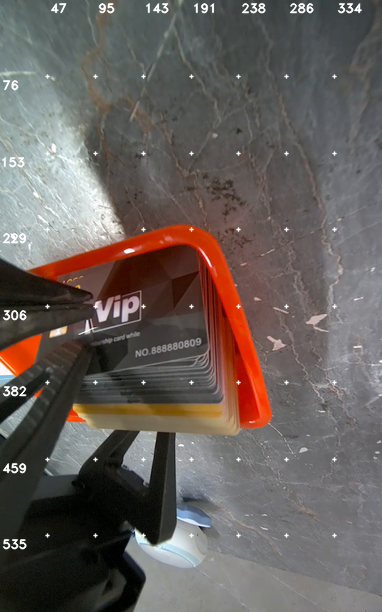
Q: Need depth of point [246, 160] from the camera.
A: Approx. 83 millimetres
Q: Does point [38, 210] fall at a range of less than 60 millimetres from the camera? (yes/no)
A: No
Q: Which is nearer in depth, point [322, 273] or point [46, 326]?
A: Point [46, 326]
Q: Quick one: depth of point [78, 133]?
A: Approx. 90 millimetres
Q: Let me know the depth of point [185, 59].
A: Approx. 72 millimetres
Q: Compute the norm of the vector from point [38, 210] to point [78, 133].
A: Approx. 45 millimetres
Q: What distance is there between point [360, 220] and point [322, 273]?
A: Approx. 24 millimetres
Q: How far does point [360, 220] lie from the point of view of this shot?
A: Approx. 85 millimetres
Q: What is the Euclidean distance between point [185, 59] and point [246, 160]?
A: Approx. 36 millimetres
